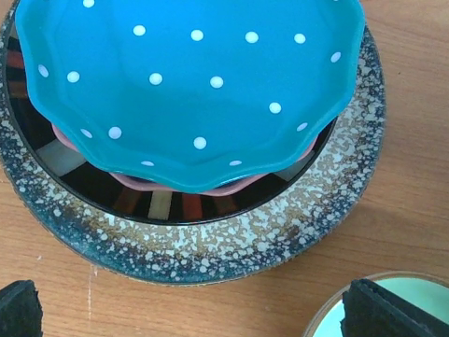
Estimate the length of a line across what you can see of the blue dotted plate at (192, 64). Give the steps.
Real size ~ 18.0 cm
Opposite edges: (28, 68), (356, 68)
Size in pixels = 356 - 28 = 328 px
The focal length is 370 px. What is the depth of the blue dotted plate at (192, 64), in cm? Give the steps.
Distance from the camera = focal length * real size / size in pixels = 370 * 18.0 / 328 = 20.3 cm
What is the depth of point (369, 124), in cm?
25.2
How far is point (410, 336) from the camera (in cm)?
6.6
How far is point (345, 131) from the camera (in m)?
0.257
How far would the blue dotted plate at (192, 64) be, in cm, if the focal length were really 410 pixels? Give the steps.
Distance from the camera = focal length * real size / size in pixels = 410 * 18.0 / 328 = 22.5 cm
